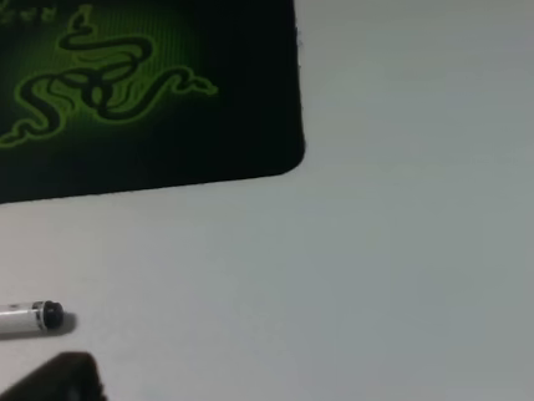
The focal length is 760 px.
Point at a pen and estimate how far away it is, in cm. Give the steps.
Location: (19, 319)
Endpoints: (14, 304), (17, 335)
Size in pixels = √((17 - 14)² + (335 - 304)²) = 31 px
Actual size ≈ 1.7 cm
Distance from the camera = focal length × actual size / size in pixels = 760 × 1.7 / 31 = 41.7 cm
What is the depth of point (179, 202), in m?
0.47
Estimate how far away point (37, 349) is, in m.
0.41
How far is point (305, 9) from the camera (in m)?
0.59
